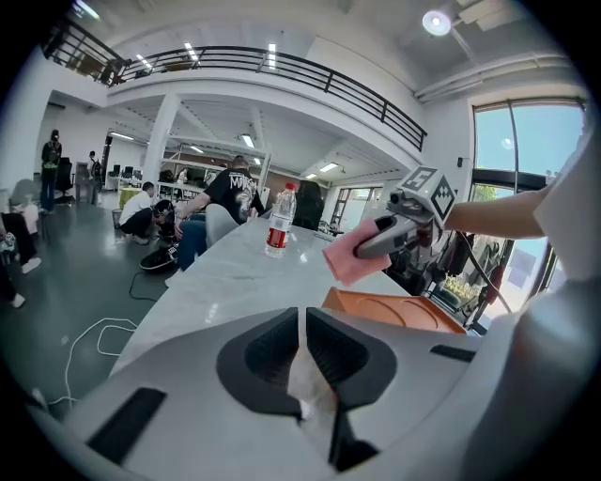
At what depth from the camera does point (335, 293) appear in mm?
190

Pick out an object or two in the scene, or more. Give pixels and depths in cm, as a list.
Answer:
- cloth [349,253]: 21.8 cm
- box [395,309]: 19.6 cm

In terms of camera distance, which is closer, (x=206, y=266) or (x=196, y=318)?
(x=196, y=318)

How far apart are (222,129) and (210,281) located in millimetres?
5134

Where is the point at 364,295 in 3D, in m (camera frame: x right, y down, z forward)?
(0.107, 0.092, 0.215)

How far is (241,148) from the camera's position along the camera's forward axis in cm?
203.8

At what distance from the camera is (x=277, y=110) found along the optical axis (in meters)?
1.889

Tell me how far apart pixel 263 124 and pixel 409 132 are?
352.5cm

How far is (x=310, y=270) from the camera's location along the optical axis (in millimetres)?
426

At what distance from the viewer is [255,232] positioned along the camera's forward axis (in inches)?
25.28

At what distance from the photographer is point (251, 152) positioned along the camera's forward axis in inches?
86.02

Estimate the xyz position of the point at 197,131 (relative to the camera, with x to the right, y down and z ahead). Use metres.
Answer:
(-3.305, -3.524, 3.294)

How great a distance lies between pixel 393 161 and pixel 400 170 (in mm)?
1081

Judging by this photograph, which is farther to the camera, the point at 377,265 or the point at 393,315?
the point at 377,265

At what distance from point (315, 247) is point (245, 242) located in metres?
0.338

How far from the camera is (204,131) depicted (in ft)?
10.766

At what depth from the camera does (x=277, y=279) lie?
0.325 m

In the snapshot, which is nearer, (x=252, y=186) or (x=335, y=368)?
(x=335, y=368)
